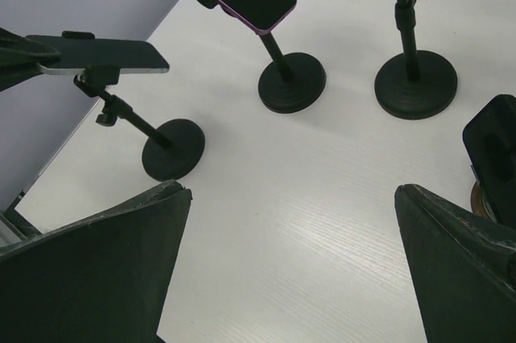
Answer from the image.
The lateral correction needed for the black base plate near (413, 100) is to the right.
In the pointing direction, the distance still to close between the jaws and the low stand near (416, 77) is 301 millimetres.
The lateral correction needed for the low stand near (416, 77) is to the right.
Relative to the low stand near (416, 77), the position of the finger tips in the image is lower.
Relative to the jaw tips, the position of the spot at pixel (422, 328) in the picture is lower.
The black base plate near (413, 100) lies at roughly 487 millimetres from the camera.
